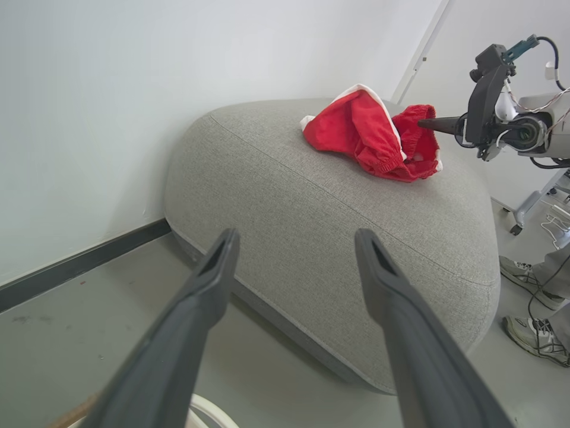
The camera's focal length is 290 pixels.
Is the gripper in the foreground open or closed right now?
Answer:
Open
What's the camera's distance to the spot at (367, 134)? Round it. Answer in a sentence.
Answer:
In camera coordinates, the spot at (367, 134) has a depth of 16 inches.
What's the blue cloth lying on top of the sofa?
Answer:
The cloth there is red and white, not blue.
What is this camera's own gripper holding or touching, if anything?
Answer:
It isn't holding anything; there's only empty space between its fingers.
